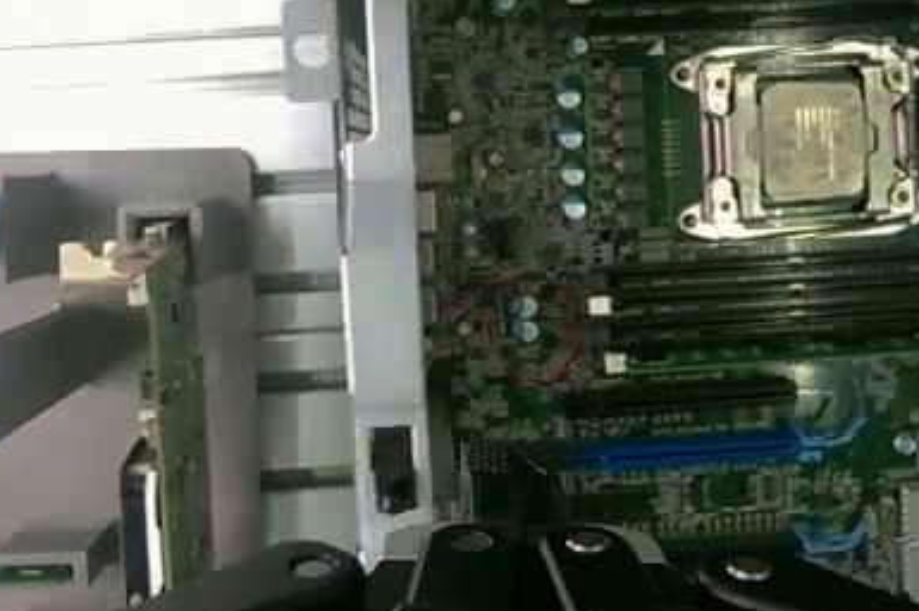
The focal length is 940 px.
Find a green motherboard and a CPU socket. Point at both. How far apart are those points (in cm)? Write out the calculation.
Green motherboard: at (748, 158), depth ≈ 35.6 cm
CPU socket: at (808, 127), depth ≈ 35.5 cm
Offset in the image plane ≈ 2.5 cm
Depth offset = 35.6 − 35.5 = 0.1 cm
Total distance = √(offset in the image plane² + depth offset²) = √(2.5² + 0.1²) = 2.5 cm
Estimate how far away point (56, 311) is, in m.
0.358
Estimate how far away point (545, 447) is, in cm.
36.2
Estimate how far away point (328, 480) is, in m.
0.382
